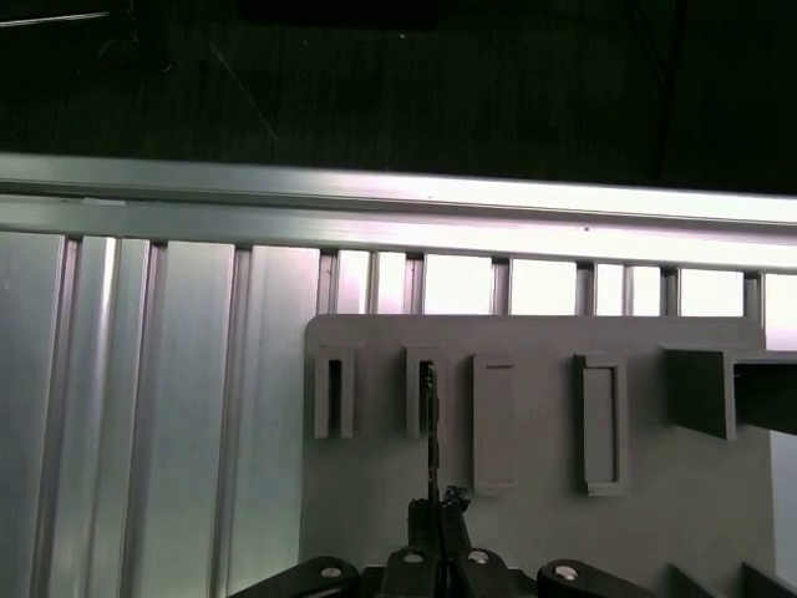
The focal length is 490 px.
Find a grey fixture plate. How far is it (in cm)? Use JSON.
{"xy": [656, 495], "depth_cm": 21.6}
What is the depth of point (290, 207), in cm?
22.8
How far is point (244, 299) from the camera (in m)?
0.223
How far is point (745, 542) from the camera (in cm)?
21.5
